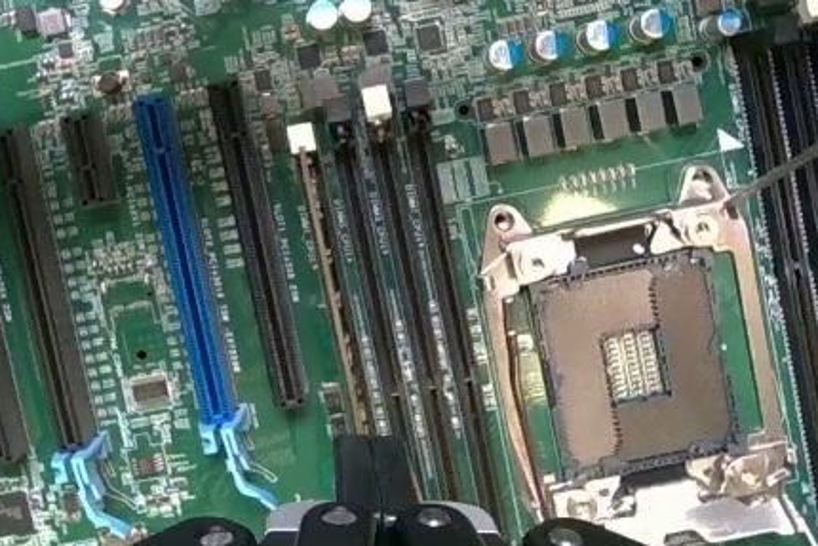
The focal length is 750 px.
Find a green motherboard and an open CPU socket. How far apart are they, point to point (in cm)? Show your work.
Green motherboard: pixel (52, 54), depth: about 21.0 cm
Open CPU socket: pixel (640, 360), depth: about 21.1 cm
Offset in the image plane: about 18.7 cm
Depth offset = 21.1 - 21.0 = 0.1 cm
Distance = sqrt(offset in the image plane^2 + depth offset^2) = sqrt(18.7^2 + 0.1^2) = 18.7 cm
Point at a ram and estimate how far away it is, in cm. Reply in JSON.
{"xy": [333, 284], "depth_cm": 20.9}
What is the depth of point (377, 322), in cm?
20.9
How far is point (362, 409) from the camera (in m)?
0.211
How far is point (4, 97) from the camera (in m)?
0.210
